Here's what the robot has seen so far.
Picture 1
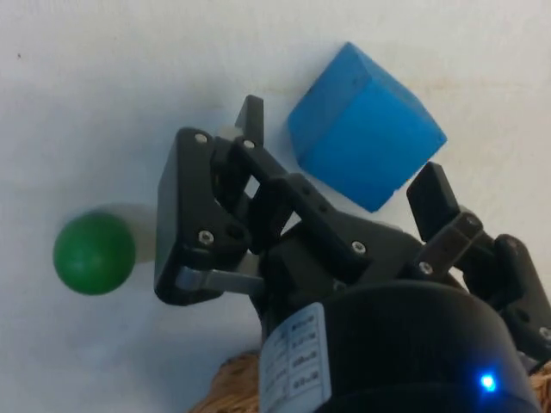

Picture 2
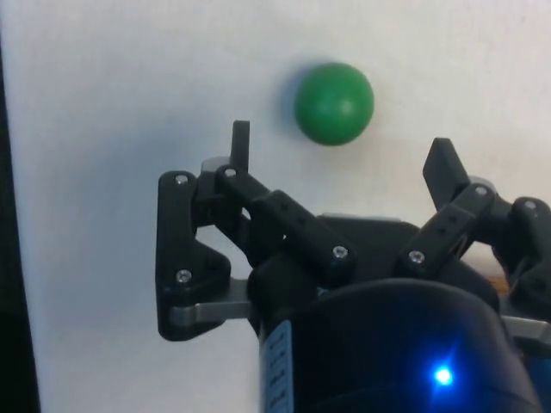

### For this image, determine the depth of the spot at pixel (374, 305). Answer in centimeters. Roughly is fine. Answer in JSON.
{"estimate_cm": 12}

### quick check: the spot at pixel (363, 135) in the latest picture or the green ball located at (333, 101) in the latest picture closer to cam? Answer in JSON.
{"estimate": "green ball located at (333, 101) in the latest picture"}

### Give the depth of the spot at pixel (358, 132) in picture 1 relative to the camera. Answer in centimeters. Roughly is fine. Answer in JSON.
{"estimate_cm": 22}

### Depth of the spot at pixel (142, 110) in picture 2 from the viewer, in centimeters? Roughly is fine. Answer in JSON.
{"estimate_cm": 31}

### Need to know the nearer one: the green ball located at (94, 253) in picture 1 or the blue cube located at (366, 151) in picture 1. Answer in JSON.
{"estimate": "blue cube"}

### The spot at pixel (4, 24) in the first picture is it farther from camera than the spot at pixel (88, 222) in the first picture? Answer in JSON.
{"estimate": false}

